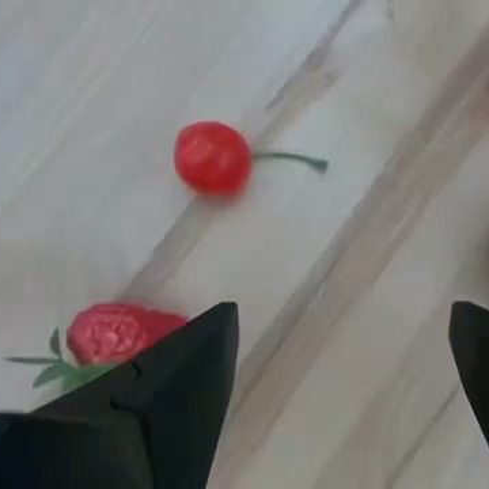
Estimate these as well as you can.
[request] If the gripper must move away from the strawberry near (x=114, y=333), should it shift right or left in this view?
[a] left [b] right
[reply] b
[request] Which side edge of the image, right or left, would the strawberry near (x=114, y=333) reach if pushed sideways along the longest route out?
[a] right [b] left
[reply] a
